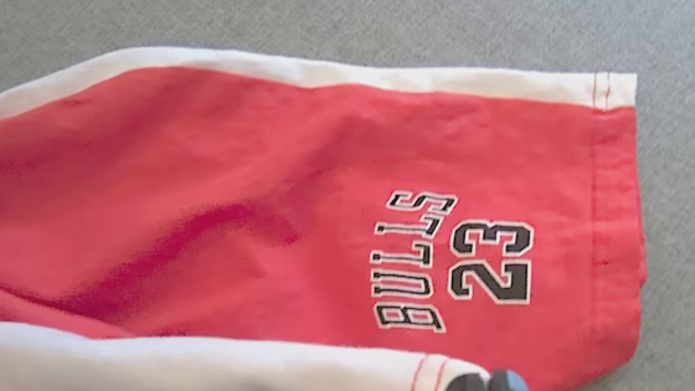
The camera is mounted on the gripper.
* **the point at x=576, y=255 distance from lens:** 0.24 m
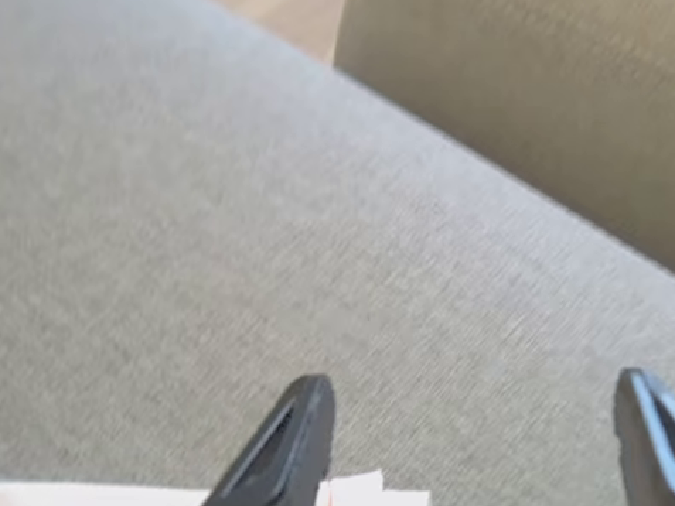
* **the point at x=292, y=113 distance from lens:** 0.31 m
